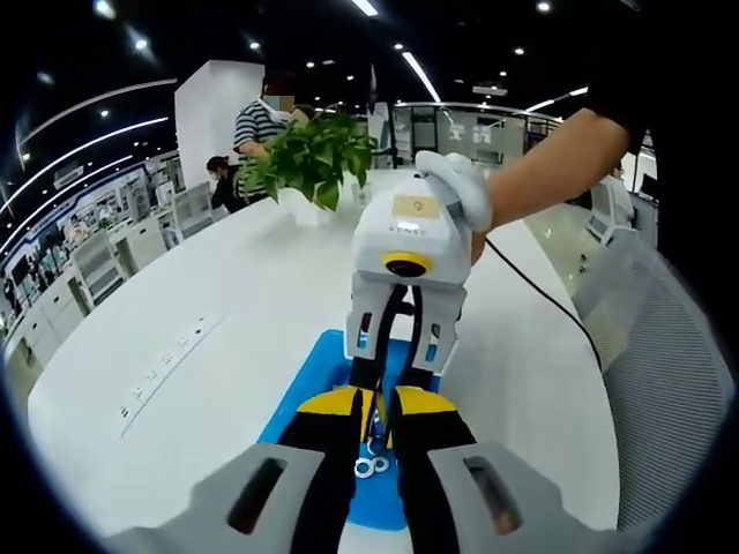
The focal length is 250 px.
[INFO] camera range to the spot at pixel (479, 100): 173.2 inches
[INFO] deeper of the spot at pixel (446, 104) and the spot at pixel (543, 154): the spot at pixel (446, 104)
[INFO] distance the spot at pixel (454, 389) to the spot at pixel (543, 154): 10.1 inches
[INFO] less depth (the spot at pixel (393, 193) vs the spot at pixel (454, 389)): the spot at pixel (393, 193)
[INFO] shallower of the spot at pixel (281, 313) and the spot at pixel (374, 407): the spot at pixel (374, 407)
